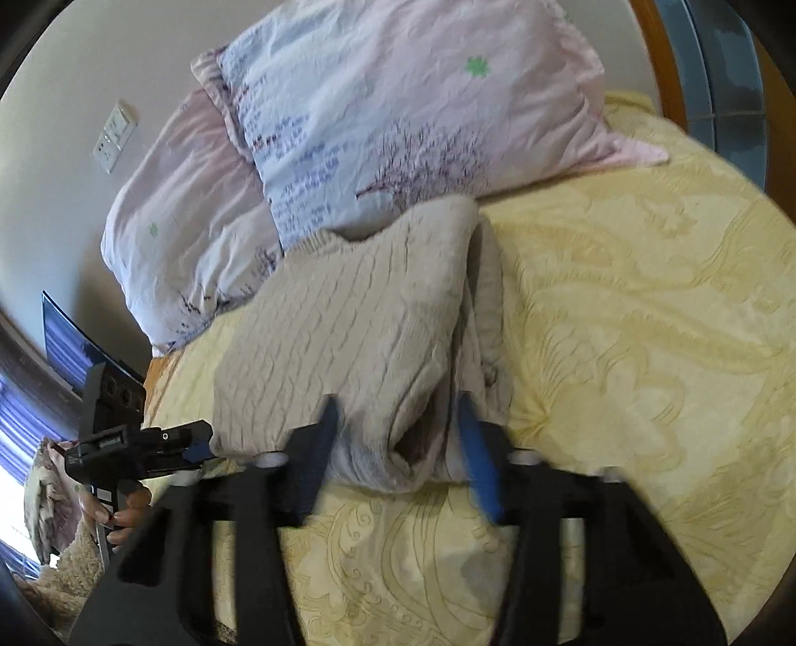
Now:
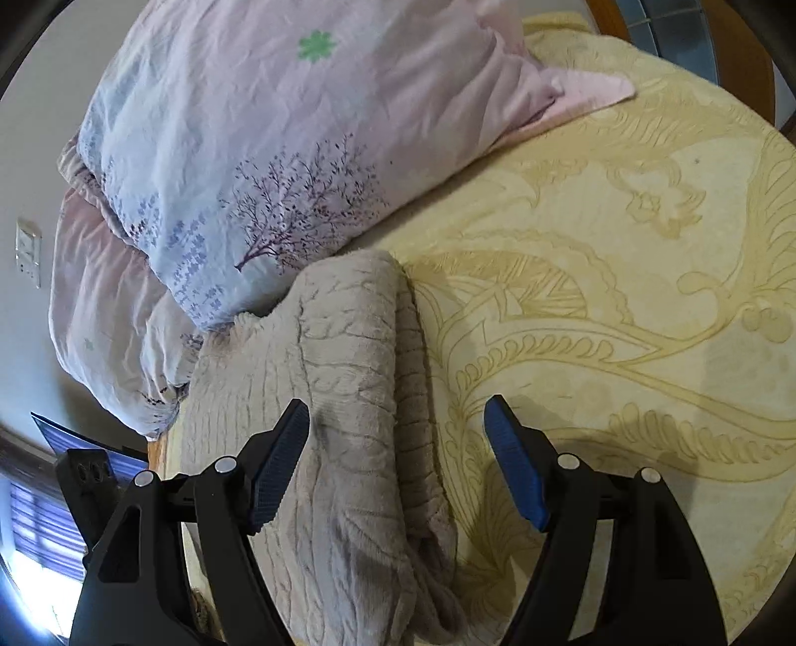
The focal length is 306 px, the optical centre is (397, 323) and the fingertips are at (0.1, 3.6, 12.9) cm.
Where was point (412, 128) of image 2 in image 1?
[521, 141]
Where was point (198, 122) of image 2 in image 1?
[375, 79]
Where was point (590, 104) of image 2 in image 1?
[635, 160]
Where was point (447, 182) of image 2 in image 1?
[531, 185]
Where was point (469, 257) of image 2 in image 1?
[540, 227]
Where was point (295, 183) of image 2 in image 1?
[434, 147]
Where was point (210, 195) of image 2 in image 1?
[363, 132]
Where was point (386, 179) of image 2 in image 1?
[495, 167]
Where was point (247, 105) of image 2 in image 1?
[419, 84]
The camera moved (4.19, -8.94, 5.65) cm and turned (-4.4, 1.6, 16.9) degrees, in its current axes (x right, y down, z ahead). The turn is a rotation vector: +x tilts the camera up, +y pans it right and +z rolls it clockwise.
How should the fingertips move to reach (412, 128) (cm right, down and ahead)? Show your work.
In image 1: (521, 141)
Lens distortion: too large to triangulate
Depth ≈ 15.4 cm
Right of the camera ≈ 0.9 cm
Down from the camera ≈ -11.5 cm
From the fingertips = (right, down, depth) - fingertips = (0.9, -11.5, 15.4) - (0.1, 3.6, 12.9) = (0.8, -15.1, 2.5) cm
Between the fingers? no
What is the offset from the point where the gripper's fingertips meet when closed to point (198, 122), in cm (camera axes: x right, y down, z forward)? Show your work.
In image 1: (375, 79)
Lens distortion: too large to triangulate
Depth ≈ 14.3 cm
Right of the camera ≈ -13.7 cm
Down from the camera ≈ -13.8 cm
From the fingertips = (right, down, depth) - fingertips = (-13.7, -13.8, 14.3) - (0.1, 3.6, 12.9) = (-13.8, -17.4, 1.4) cm
Between the fingers? no
